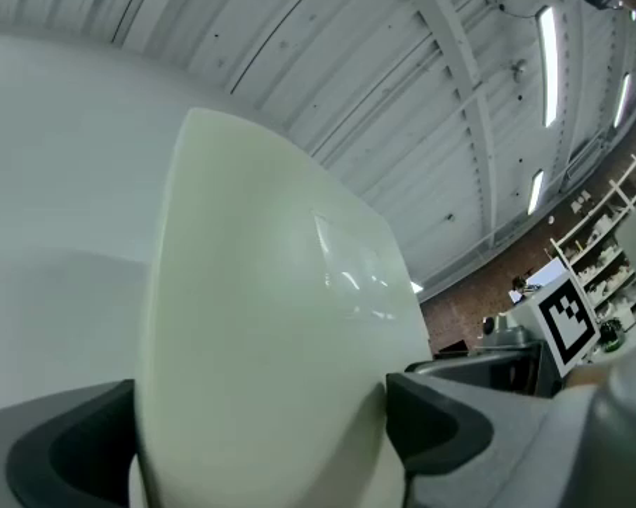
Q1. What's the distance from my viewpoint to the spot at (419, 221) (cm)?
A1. The spot at (419, 221) sits about 287.0 cm away.

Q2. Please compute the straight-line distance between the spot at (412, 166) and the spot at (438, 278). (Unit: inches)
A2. The distance is about 149.3 in.

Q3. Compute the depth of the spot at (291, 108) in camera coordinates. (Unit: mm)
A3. Roughly 1279 mm from the viewpoint.

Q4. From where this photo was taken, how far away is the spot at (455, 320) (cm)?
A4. About 471.1 cm from the camera.

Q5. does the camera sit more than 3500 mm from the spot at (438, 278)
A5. Yes

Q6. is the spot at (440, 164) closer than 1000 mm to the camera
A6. No

